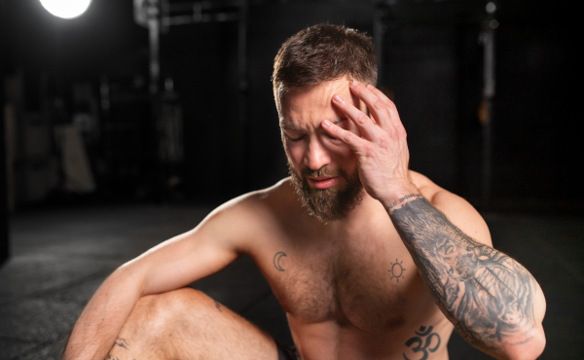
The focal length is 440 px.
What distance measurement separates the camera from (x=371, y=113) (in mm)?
988

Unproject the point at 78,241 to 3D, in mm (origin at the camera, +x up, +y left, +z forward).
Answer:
(-599, 2071, 4266)

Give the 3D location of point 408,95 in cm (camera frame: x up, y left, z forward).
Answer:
(119, -164, 622)

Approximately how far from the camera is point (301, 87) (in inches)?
45.4

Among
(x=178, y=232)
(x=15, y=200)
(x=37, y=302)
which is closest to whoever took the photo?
(x=37, y=302)

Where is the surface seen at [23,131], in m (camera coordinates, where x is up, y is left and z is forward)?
(0.76, 4.21, 6.91)

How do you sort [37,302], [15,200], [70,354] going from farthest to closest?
1. [15,200]
2. [37,302]
3. [70,354]

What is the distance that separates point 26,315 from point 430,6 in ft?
19.4

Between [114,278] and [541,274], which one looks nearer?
[114,278]

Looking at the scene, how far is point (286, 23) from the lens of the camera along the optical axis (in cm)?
670

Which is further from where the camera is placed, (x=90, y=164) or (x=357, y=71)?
(x=90, y=164)

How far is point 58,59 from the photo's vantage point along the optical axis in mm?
6938

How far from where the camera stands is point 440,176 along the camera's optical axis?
6270 millimetres

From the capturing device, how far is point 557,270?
3152 millimetres

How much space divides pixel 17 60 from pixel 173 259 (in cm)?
649

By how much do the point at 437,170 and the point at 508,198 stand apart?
3.39 feet

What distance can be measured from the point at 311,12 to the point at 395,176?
20.3ft

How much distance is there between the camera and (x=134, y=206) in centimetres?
656

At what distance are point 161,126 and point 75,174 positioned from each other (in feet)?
6.80

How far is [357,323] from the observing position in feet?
3.99

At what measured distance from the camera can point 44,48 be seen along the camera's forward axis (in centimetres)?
664

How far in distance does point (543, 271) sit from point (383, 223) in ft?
8.15

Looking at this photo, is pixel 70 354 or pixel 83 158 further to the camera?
pixel 83 158
